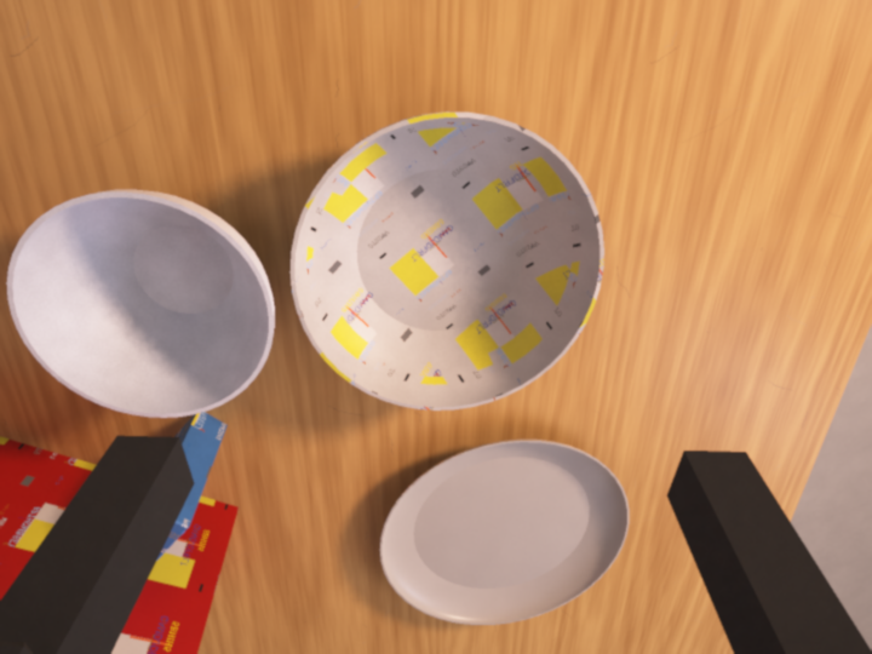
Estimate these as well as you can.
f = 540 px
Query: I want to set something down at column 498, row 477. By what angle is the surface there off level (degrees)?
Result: 0°.
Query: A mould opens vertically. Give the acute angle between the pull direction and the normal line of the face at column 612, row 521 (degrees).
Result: 28°.
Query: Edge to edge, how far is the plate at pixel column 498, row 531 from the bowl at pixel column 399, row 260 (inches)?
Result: 2.0 inches.
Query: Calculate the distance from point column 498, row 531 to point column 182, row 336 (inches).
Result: 9.6 inches.
